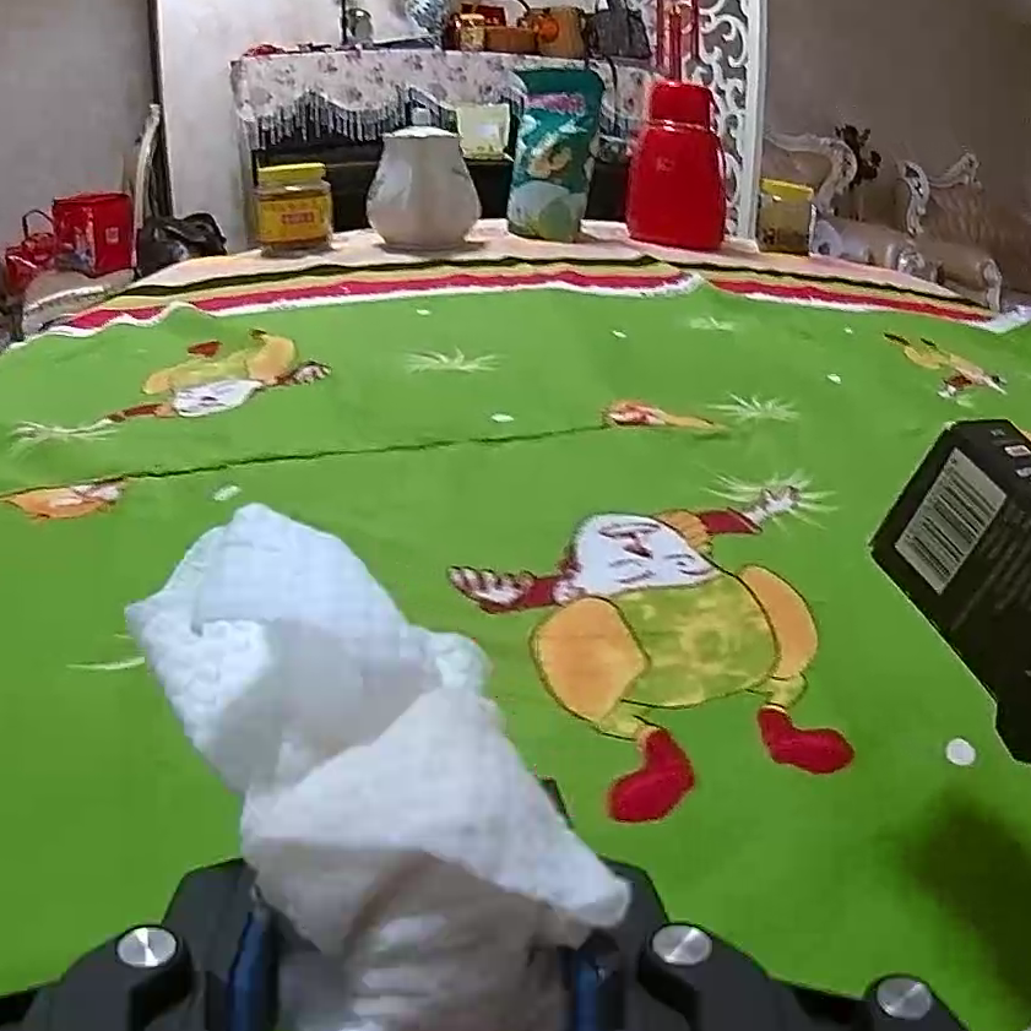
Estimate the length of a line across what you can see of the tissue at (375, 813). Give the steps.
Physical size ≈ 3.4 cm
Opposite edges: (258, 887), (505, 732)
Size in pixels = sqrt((505 - 258)^2 + (887 - 732)^2) = 292 px
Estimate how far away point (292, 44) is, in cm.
210.2
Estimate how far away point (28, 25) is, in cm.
242.9
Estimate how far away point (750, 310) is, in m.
0.569
